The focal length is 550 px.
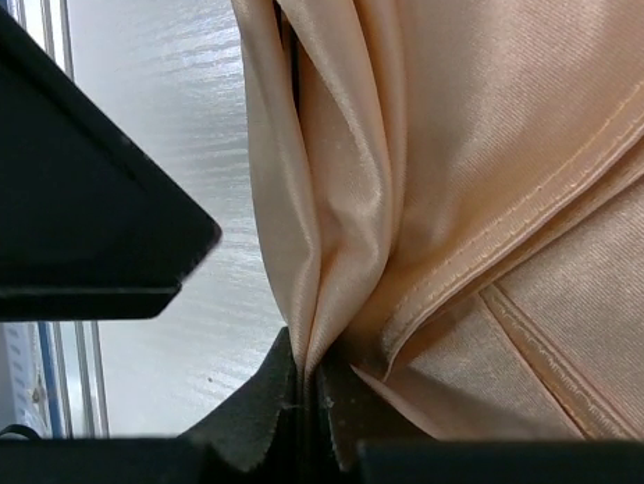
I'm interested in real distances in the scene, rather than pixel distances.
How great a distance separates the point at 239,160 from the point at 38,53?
0.321 feet

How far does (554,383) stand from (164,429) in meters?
0.174

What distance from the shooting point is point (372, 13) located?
0.117m

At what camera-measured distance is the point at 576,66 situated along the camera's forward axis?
10.0 centimetres

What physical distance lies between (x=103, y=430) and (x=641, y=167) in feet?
0.876

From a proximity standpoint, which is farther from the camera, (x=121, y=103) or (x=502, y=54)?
(x=121, y=103)

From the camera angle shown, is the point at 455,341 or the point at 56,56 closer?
the point at 455,341

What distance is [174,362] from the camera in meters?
0.214

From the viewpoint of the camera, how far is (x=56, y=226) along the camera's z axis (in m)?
0.074

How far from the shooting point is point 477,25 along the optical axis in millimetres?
110

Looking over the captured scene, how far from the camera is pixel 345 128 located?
0.119 meters

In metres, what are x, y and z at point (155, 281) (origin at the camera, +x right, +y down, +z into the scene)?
(-0.025, 0.006, 0.082)

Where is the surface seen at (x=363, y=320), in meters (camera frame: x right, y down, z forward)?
(0.010, 0.018, 0.127)

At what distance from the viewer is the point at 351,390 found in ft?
0.343

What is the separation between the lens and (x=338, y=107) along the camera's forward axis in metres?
0.120

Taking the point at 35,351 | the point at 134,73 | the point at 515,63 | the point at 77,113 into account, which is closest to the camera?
the point at 77,113

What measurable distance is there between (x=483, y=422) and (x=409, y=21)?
0.089 meters

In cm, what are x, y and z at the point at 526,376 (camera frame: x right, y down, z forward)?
(4.2, 2.8, 11.1)

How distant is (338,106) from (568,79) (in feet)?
0.149

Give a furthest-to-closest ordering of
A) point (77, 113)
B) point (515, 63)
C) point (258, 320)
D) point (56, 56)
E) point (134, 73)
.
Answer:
point (56, 56), point (134, 73), point (258, 320), point (515, 63), point (77, 113)

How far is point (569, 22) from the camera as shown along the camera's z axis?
0.100 m

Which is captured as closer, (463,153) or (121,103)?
(463,153)
